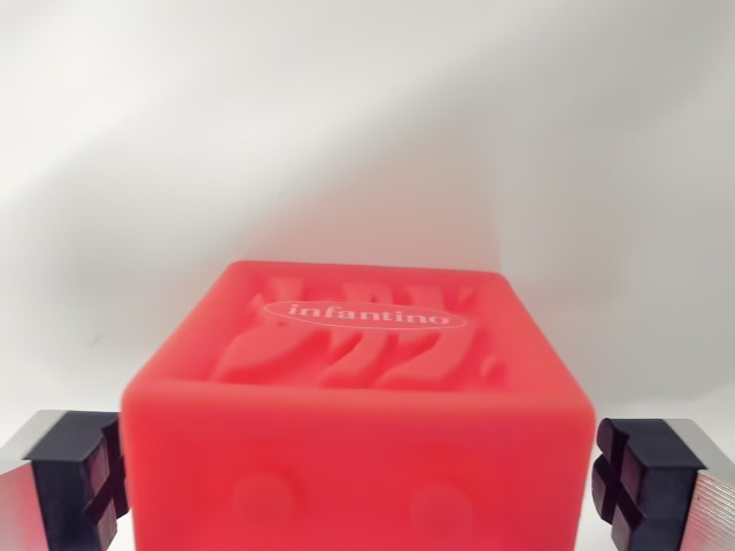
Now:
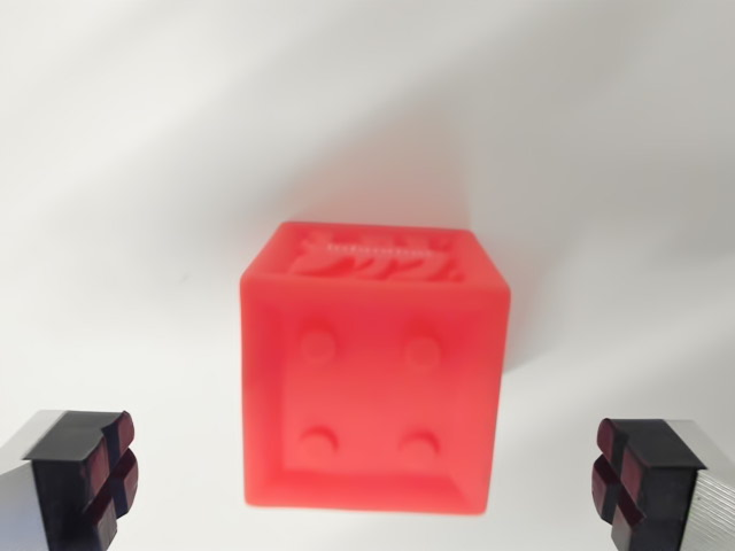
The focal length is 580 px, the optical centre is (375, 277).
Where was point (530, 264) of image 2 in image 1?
[583, 320]
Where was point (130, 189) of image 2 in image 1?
[12, 214]
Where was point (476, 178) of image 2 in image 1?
[510, 200]
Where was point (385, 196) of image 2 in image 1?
[379, 225]
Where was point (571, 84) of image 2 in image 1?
[654, 64]
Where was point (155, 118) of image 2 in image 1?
[43, 112]
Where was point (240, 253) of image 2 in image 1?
[174, 302]
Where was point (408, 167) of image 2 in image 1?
[412, 183]
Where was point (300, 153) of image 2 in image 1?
[256, 162]
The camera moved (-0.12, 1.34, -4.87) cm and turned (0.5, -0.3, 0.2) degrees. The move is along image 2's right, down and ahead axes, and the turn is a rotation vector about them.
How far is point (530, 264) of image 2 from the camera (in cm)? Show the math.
Match in image 1: (583, 320)
Lens distortion: small
Without the rotation = (583, 320) rotated by (-0.5, 0.3, -0.2) degrees = (587, 324)
Parallax in y = 324 - 264 = 60 px
Pixels from centre = 324 - 277 = 47 px
Depth = (focal length × move down - pixels from centre × move ahead) / parallax = (580 × 1.34 - 47 × (-4.87)) / 60 = (777.2 - (-228.89)) / 60 = 1006.09 / 60 = 16.8 cm
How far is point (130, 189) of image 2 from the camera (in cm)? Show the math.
Match in image 1: (12, 214)
Lens distortion: small
Without the rotation = (12, 214) rotated by (-0.5, 0.3, -0.2) degrees = (16, 221)
Parallax in x = 16 - 130 = -114 px
Pixels from centre = 16 - 375 = -359 px
Depth = (focal length × move right - pixels from centre × move ahead) / parallax = (580 × (-0.12) - (-359) × (-4.87)) / (-114) = (-69.6 - 1748.33) / (-114) = -1817.93 / (-114) = 15.9 cm
